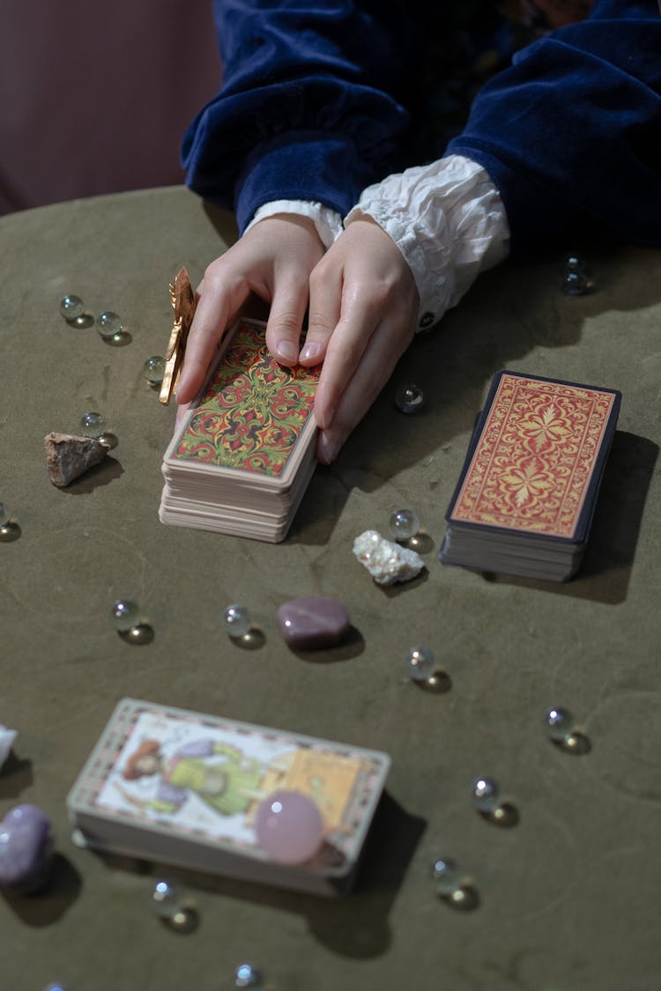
Q: Estimate how far from the lens the white ruffled cuff at x=440, y=228 is. Report lengths in millimeters. Roughly is fine.
A: 948 millimeters
Q: distance the brown rough rock at x=71, y=457 and the white ruffled cuff at x=440, y=228
Report lengths in millimeters. Roughly is fine.
A: 245 millimeters
Q: The pink rose quartz sphere at x=288, y=826 closer than the brown rough rock at x=71, y=457?
A: yes
Q: I want to know how far the white rough crystal at x=387, y=558 is from the camera. Report lengths in millimeters. Roughly is fine.
A: 823 millimeters
